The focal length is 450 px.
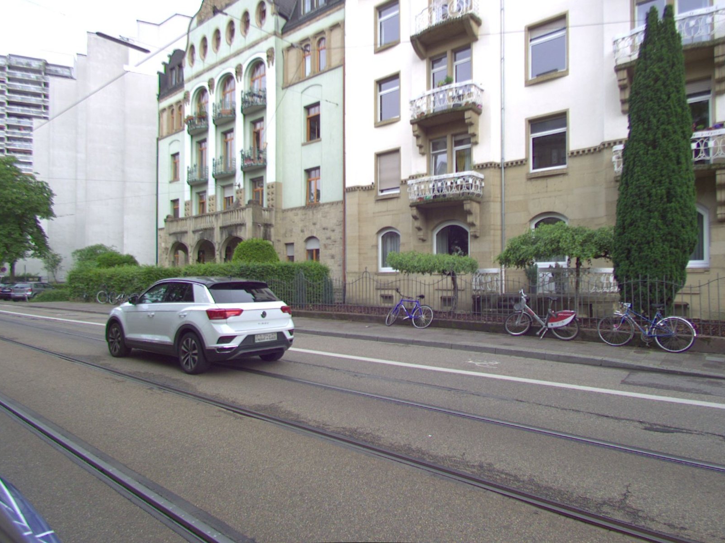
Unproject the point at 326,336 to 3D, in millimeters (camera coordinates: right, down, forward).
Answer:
(-550, 962, 6865)

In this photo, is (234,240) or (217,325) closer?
(217,325)

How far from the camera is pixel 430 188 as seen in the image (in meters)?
18.1

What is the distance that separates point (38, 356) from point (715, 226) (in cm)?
1746

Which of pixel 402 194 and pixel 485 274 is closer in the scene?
pixel 485 274

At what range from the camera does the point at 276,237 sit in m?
25.7

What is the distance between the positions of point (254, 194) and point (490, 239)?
51.7 ft

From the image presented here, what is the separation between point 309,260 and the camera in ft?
83.2

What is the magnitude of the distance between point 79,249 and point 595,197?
51.6 m

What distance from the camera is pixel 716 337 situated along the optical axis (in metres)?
8.60

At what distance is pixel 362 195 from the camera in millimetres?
22244

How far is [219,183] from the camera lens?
96.8 ft

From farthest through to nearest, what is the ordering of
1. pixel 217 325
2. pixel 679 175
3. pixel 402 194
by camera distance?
pixel 402 194 → pixel 679 175 → pixel 217 325

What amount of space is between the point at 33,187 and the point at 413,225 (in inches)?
1642

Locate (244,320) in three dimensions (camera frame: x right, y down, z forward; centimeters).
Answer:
(-161, 66, 622)

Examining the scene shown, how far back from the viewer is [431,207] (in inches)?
743

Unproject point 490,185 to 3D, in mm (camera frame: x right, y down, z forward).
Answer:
(5023, -3293, 17665)

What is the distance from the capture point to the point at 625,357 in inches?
336

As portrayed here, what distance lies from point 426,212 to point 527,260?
8.00 m

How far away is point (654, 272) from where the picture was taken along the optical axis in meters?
9.67

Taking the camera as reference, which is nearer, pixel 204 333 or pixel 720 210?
pixel 204 333

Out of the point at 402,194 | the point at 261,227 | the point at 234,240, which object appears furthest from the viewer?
the point at 234,240

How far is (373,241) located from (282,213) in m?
6.85
